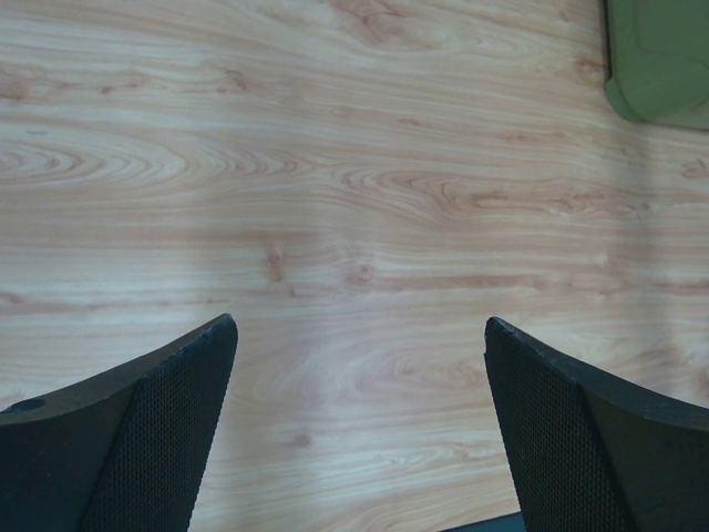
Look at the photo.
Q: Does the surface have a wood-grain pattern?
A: Yes, it does.
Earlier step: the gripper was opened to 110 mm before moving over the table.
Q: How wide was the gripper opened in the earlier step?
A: 110 mm
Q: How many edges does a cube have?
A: Twelve.
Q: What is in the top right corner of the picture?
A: It is part of a green object with a rounded corner, possibly a plastic container.
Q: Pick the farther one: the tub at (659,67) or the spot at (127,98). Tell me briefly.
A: The tub at (659,67) is more distant.
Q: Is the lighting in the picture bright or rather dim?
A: Rather dim.
